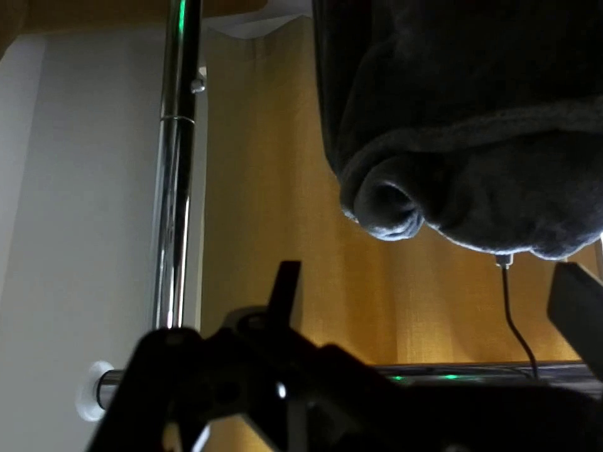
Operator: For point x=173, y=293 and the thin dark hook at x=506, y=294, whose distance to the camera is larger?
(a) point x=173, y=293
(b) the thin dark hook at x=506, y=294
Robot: b
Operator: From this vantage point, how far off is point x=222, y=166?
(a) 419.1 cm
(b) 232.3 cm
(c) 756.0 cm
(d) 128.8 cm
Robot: d
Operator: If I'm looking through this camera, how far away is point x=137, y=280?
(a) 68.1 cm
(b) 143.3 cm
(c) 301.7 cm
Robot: b
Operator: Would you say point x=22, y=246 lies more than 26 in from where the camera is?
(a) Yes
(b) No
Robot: a
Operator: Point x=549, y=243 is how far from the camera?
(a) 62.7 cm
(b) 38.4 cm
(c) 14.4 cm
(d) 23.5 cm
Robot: d
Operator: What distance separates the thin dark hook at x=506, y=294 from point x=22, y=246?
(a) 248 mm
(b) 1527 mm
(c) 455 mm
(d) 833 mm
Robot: b
